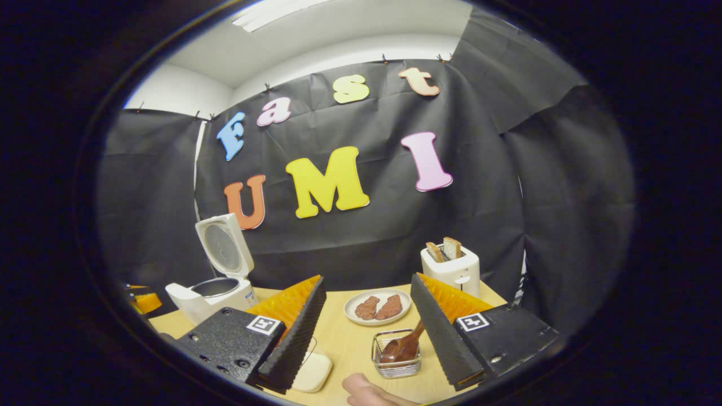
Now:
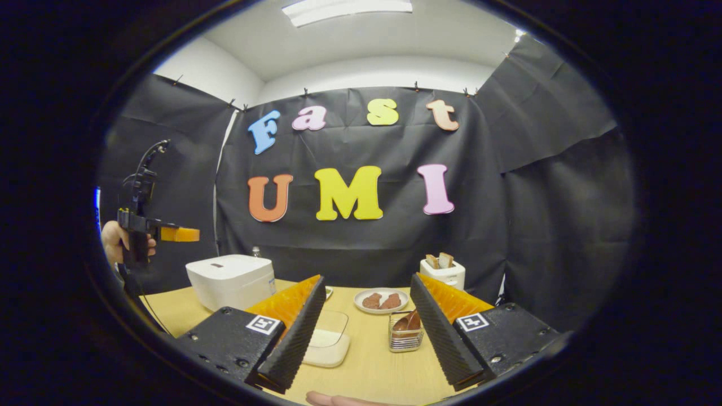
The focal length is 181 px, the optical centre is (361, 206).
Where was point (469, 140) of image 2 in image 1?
[454, 104]
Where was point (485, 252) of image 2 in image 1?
[499, 228]
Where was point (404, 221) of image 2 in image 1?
[396, 203]
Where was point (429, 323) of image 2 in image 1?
on the gripper
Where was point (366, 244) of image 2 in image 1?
[360, 239]
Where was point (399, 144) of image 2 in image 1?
[374, 118]
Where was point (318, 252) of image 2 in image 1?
[306, 258]
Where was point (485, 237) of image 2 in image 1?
[498, 208]
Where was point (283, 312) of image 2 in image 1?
on the gripper
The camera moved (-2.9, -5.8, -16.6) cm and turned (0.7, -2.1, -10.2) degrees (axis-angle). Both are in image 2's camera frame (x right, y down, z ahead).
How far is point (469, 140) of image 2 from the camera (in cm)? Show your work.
In image 1: (454, 104)
Lens distortion: too large to triangulate
Depth ≈ 89.7 cm
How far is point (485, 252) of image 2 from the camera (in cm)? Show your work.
In image 1: (499, 228)
Lens distortion: too large to triangulate
Depth ≈ 79.5 cm
